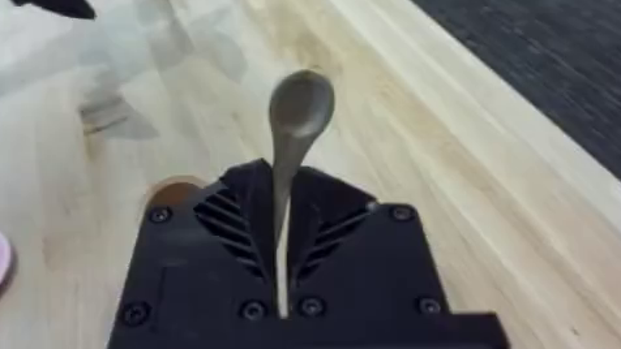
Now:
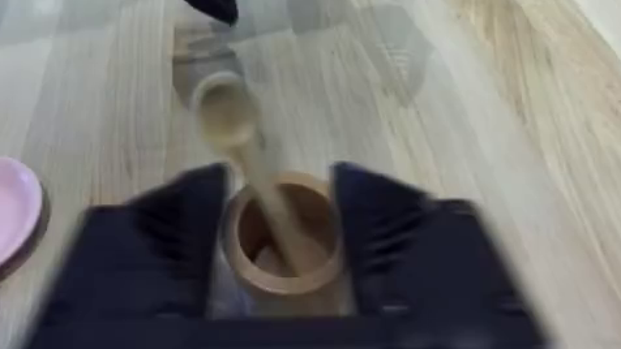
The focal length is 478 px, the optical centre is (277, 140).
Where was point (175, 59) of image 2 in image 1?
[85, 131]
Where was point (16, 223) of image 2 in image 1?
out of view
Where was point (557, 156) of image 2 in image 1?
[349, 130]
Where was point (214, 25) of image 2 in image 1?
[109, 100]
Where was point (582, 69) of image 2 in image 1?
[361, 71]
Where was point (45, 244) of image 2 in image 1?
[19, 274]
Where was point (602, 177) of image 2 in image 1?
[376, 136]
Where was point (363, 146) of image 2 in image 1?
[226, 155]
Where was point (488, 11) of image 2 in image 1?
[298, 47]
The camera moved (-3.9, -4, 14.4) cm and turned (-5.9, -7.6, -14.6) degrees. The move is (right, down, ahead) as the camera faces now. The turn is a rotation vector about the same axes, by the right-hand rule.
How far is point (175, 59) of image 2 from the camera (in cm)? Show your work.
Same point in image 1: (85, 131)
Lens distortion: small
Corrected for the turn = (85, 131) rotated by (5.9, 7.6, 14.6) degrees = (167, 44)
Disparity in y = 44 − 59 = -15 px
Pixels from centre = 44 − 140 = -96 px
Depth = (focal length × move down − pixels from centre × move ahead) ÷ disparity = (478 × (-4) − (-96) × 14.4) ÷ (-15) = (-1912 − (-1382.4)) ÷ (-15) = -529.6 ÷ (-15) = 35.3 cm
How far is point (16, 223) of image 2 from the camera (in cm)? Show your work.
Same point in image 1: out of view, so can't triangulate
Depth ≈ 26.4 cm
